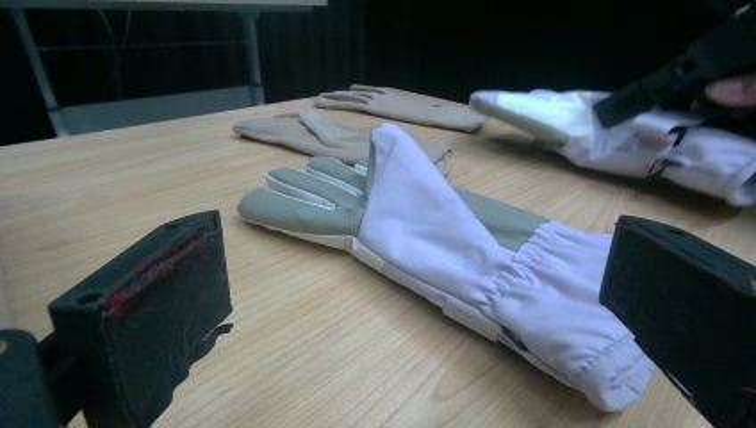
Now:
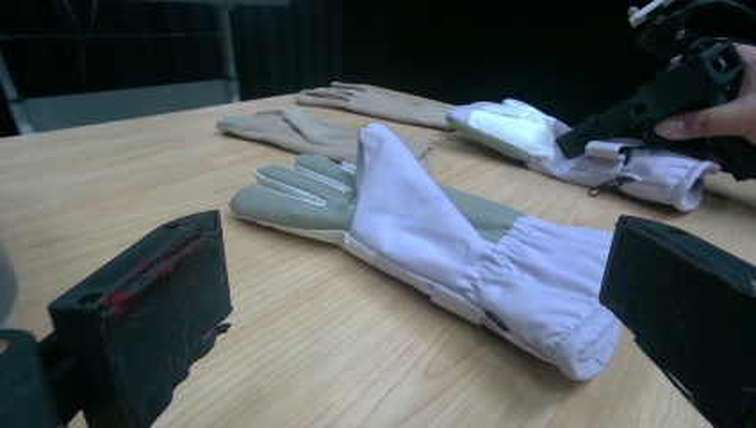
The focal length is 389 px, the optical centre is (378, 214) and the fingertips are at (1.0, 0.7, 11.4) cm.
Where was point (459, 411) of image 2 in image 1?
out of view
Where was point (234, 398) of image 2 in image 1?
[224, 417]
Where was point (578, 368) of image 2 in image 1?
[609, 397]
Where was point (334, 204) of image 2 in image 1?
[343, 208]
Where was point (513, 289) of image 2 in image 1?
[533, 303]
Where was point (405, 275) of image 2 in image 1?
[416, 285]
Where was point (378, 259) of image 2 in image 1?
[387, 267]
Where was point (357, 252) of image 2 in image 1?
[366, 259]
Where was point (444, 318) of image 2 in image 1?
[458, 333]
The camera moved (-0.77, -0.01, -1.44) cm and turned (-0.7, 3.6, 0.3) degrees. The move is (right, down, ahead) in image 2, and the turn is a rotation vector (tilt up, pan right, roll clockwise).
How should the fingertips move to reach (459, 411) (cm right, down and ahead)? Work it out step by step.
Same point in image 1: out of view, so can't triangulate
Depth by eye ≈ 15.4 cm
Right of the camera = (x - centre x) × depth / focal length = (459 - 378) × 15.4 / 389 = 3.2 cm
Down from the camera = (y - centre y) × depth / focal length = (411 - 214) × 15.4 / 389 = 7.8 cm
From the fingertips = (right, down, depth) - fingertips = (3.2, 7.8, 15.4) - (1.0, 0.7, 11.4) = (2.2, 7.1, 4.0) cm
Is that point where the fingertips would close? no
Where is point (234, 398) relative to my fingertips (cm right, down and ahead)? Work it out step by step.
Same point in image 1: (224, 417)
Lens distortion: small
Without the rotation = (224, 417) rotated by (0.7, -3.6, -0.3) degrees = (197, 417)
Parallax in x = 197 - 234 = -37 px
Pixels from centre = 197 - 378 = -181 px
Depth = (focal length × move right - pixels from centre × move ahead) / parallax = (389 × (-0.77) - (-181) × (-1.44)) / (-37) = (-299.53 - 260.64) / (-37) = -560.17 / (-37) = 15.1 cm
Right of the camera = (x - centre x) × depth / focal length = (234 - 378) × 15.1 / 389 = -5.6 cm
Down from the camera = (y - centre y) × depth / focal length = (398 - 214) × 15.1 / 389 = 7.1 cm
From the fingertips = (right, down, depth) - fingertips = (-5.6, 7.1, 15.1) - (1.0, 0.7, 11.4) = (-6.6, 6.4, 3.7) cm
Is that point where the fingertips would close? no
